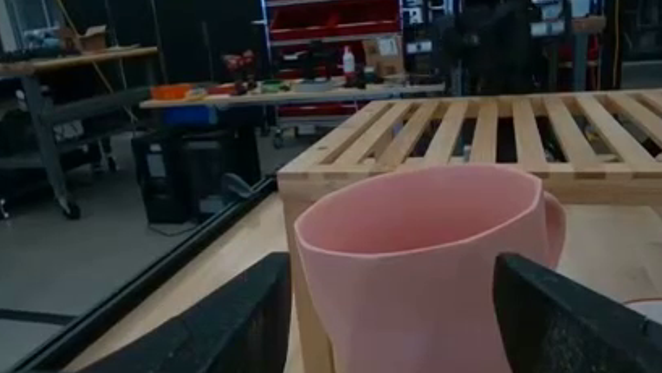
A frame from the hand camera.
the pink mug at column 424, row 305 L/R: right
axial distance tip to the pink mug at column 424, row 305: 3.7 cm
